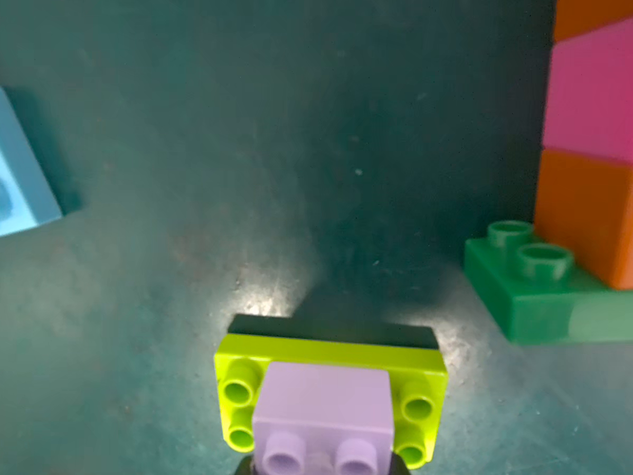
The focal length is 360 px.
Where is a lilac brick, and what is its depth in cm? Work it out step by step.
Position in the image: (323, 428)
Opposite edges: (256, 443), (391, 454)
Span in the image = sqrt((391 - 256)^2 + (454 - 443)^2) = 135 px
True span ≈ 3.1 cm
Depth = focal length * true span / span in the image = 360 * 3.1 / 135 = 8.3 cm
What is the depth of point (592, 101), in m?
0.061
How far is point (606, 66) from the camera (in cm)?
5.7
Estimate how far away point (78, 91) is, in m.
0.086
